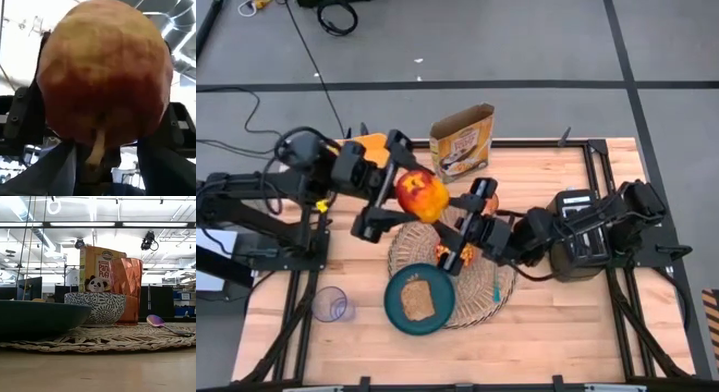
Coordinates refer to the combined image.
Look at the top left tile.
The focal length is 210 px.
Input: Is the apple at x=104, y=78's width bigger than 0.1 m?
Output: Nope
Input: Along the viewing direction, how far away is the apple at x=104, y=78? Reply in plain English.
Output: The apple at x=104, y=78 sits about 0.087 m away.
